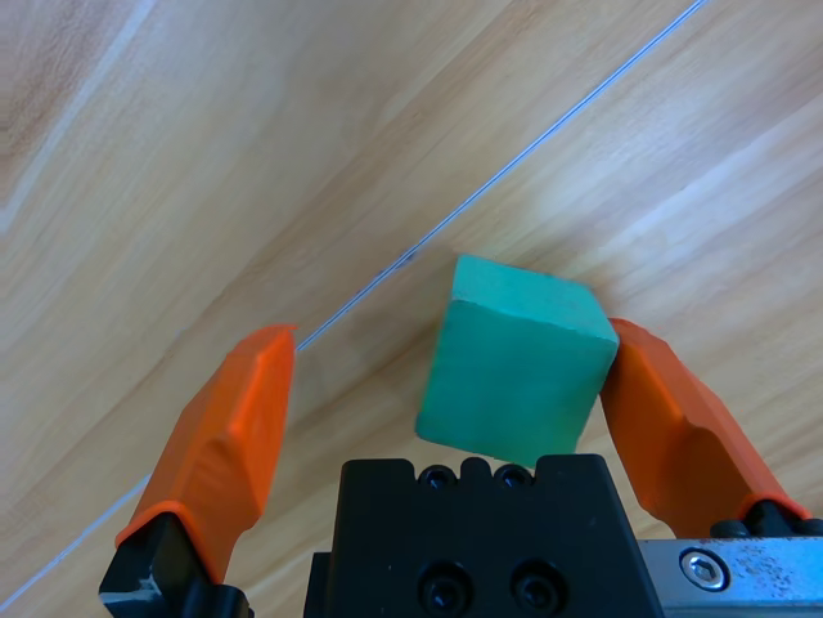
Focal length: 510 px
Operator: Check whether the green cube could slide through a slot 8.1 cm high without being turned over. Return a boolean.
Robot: True
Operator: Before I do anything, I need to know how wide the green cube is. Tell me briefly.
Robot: Somewhere near 3.9 cm.
